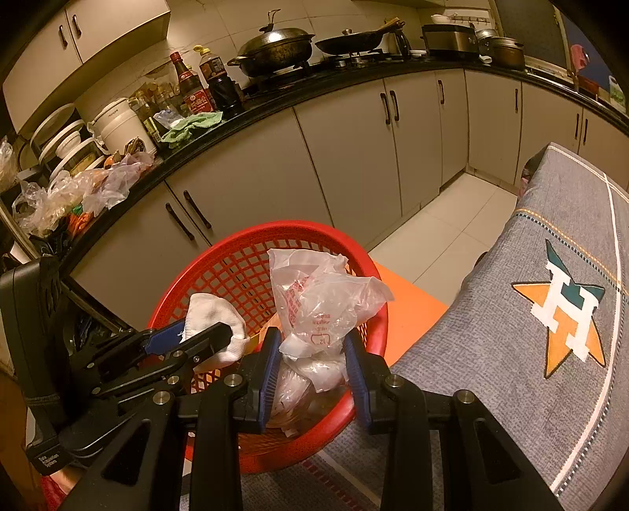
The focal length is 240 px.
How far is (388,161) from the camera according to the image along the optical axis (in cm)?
86.6

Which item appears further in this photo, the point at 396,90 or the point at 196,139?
the point at 396,90

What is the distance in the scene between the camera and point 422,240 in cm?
108.1

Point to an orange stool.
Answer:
[409,307]

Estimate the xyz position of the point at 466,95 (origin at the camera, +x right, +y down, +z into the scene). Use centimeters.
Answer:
(90.2, -101.1, 88.4)

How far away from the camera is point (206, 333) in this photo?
151mm

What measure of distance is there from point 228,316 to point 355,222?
0.847m

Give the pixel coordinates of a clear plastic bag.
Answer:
(319, 299)

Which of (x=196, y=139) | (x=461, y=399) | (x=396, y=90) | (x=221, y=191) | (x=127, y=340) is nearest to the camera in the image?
(x=461, y=399)

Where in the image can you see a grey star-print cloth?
(531, 315)

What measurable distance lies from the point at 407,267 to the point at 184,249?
887 mm

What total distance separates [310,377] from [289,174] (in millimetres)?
656

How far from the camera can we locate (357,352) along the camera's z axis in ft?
0.317

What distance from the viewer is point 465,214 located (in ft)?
3.579

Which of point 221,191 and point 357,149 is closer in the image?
point 221,191

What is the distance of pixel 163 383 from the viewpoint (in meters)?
0.099

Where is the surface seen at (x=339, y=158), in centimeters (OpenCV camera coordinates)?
(9.8, -37.3, 73.5)

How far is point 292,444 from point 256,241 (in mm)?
184

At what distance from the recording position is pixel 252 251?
24.4 centimetres

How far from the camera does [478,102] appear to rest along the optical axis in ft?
2.805
